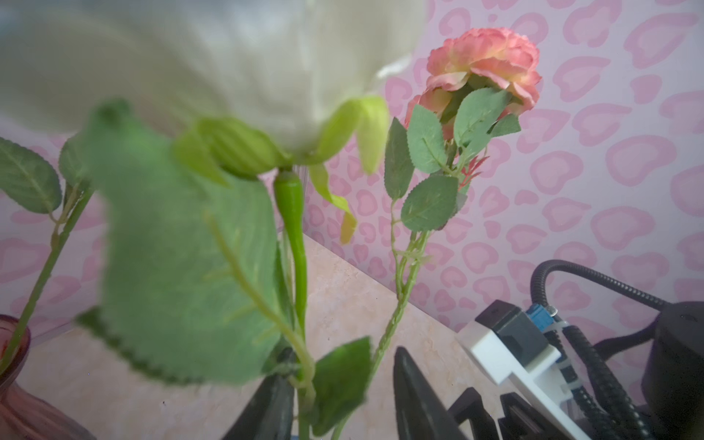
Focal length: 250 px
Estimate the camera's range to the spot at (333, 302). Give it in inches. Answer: 22.4 in.
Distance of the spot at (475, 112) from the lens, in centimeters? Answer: 15.8 cm.
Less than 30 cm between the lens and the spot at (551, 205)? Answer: Nope.
